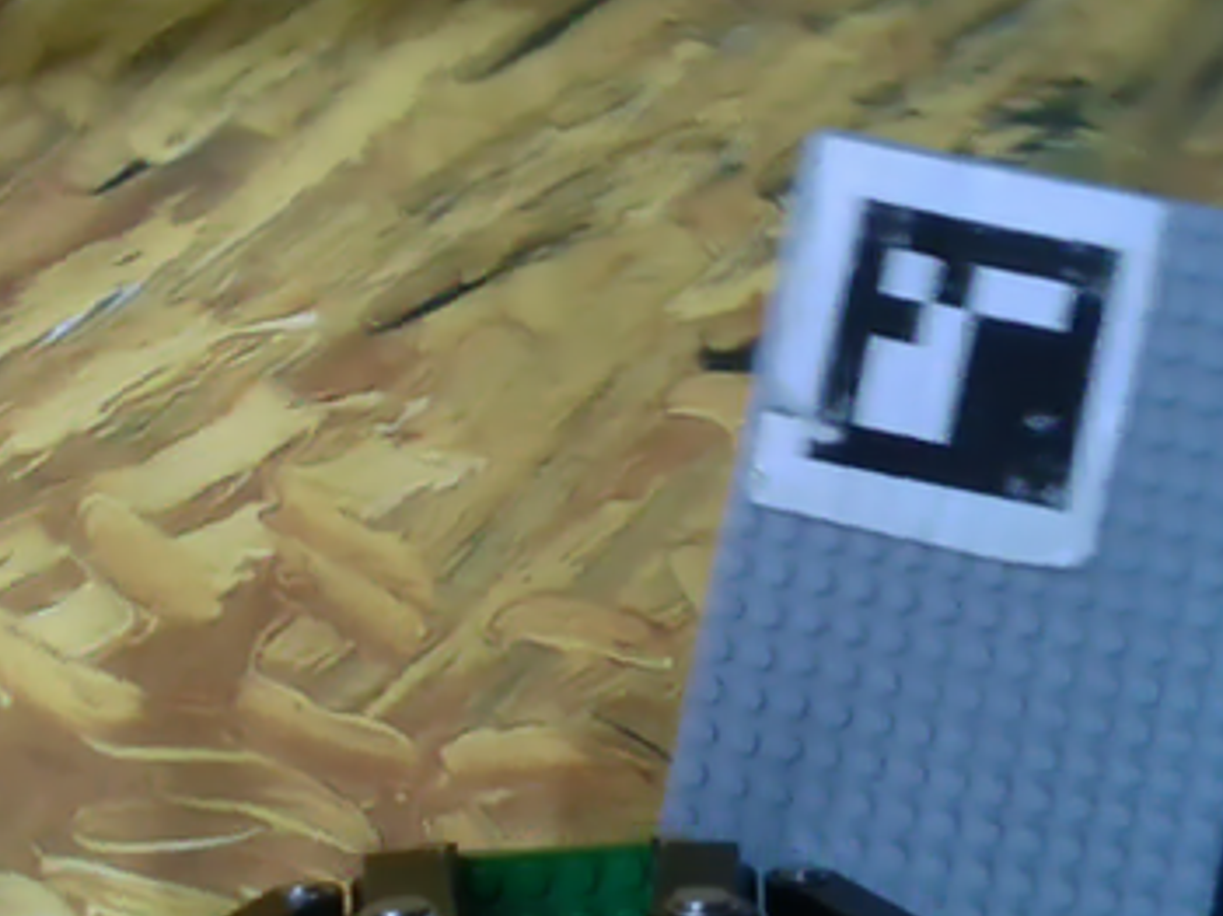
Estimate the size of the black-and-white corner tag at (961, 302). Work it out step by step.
Actual span ≈ 7.1 cm
Edges: (911, 537), (992, 164)
Span in the image = √((992 - 911)² + (537 - 164)²) = 382 px
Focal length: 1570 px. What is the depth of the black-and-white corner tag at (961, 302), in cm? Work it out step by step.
Depth = focal length · actual span / span in the image = 1570 · 7.1 / 382 = 29.2 cm
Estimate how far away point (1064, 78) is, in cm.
29.7
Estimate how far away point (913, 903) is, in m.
0.291
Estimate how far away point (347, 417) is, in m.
0.293
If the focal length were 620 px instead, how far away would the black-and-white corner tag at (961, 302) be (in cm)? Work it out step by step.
Depth = focal length · actual span / span in the image = 620 · 7.1 / 382 = 11.5 cm
